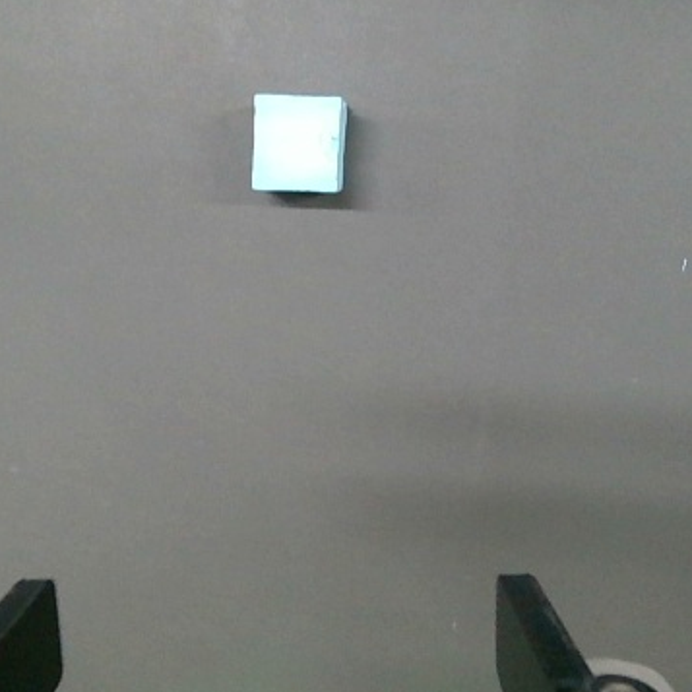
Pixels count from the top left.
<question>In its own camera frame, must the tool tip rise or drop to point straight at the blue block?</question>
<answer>up</answer>
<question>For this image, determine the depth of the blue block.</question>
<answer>approx. 19.1 in</answer>
